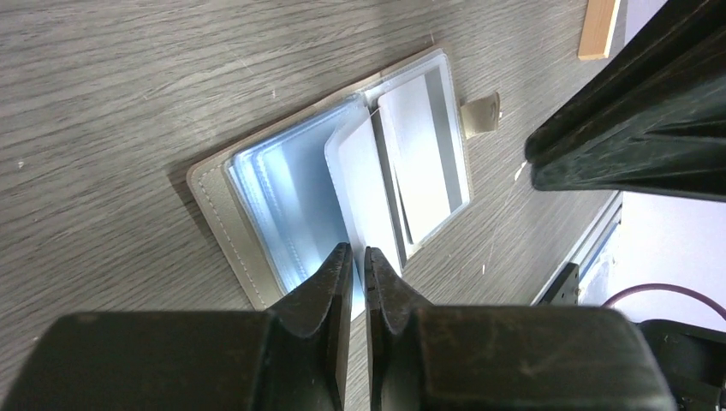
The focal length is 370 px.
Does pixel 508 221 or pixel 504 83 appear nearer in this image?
pixel 504 83

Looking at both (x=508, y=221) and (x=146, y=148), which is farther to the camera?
(x=508, y=221)

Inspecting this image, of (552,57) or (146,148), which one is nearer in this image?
(146,148)

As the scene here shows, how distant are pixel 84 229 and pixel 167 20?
69 mm

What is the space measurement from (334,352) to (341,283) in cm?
2.6

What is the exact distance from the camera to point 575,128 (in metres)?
0.134

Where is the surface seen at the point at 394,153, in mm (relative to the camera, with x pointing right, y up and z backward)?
(15, 27, -182)

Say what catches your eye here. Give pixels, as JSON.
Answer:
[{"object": "clear pocket leaf", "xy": [364, 183]}]

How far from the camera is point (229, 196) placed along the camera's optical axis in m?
0.129

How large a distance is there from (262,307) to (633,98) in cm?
15.0

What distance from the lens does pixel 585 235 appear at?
1.538 ft

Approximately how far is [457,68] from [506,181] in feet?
0.357

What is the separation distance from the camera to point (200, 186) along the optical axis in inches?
4.86

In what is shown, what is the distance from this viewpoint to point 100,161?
0.358 feet

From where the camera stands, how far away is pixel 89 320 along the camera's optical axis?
0.034 m

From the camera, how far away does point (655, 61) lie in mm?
117

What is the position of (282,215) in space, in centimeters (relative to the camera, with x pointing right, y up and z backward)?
(-3.1, -0.3, -14.2)

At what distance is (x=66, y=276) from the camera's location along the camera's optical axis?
108 millimetres
